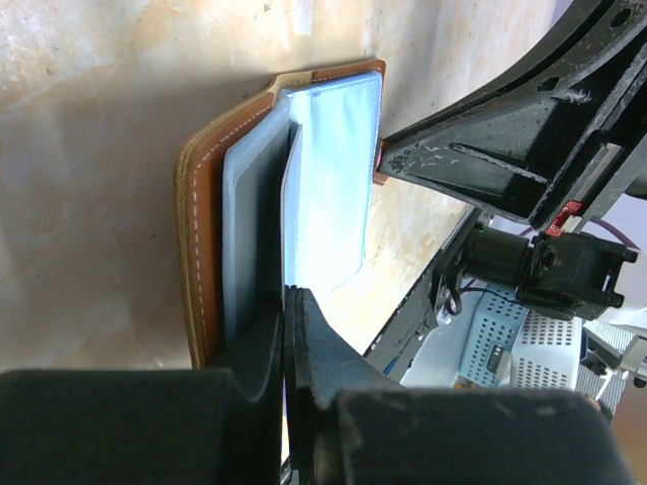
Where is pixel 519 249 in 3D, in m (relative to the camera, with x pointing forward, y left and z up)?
(0.481, -0.208, -0.007)

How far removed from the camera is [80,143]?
0.305 feet

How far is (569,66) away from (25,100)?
7.93 inches

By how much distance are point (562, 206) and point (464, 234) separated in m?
0.278

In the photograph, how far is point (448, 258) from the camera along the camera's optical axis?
0.462 metres

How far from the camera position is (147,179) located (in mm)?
112

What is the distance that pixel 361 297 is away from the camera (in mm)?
290

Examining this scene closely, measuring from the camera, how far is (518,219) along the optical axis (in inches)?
8.91

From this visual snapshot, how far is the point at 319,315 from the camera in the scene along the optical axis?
0.116 m

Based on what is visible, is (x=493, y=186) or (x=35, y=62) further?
(x=493, y=186)

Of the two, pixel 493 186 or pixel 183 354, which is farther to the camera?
pixel 493 186

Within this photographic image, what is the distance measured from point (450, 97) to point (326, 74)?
0.182m

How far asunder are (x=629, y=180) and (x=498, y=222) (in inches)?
13.44

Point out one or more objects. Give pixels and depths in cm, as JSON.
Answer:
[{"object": "card holder", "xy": [195, 202], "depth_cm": 10.3}]

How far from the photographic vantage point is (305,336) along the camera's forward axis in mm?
100

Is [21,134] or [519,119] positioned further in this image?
[519,119]

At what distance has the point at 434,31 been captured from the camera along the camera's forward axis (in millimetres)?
249

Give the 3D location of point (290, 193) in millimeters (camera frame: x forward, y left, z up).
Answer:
(149, 11, 17)
